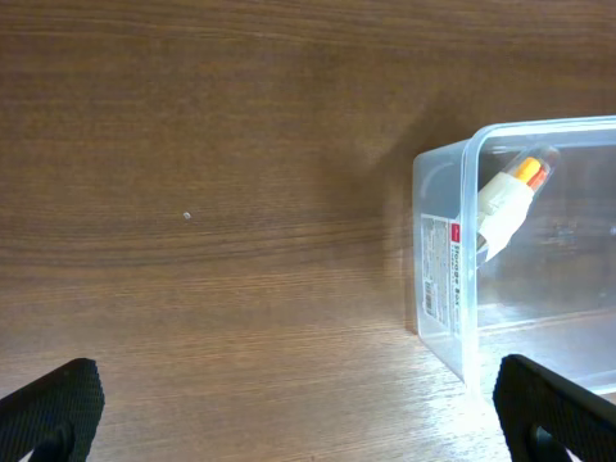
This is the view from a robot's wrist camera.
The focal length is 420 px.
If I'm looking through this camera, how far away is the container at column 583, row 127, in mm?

270 millimetres.

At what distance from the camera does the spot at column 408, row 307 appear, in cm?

36 centimetres.

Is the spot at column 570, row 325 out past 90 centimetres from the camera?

No.

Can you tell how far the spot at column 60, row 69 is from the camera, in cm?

28 centimetres.

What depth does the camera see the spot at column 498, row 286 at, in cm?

38 centimetres.

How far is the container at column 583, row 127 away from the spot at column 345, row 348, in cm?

24 centimetres.

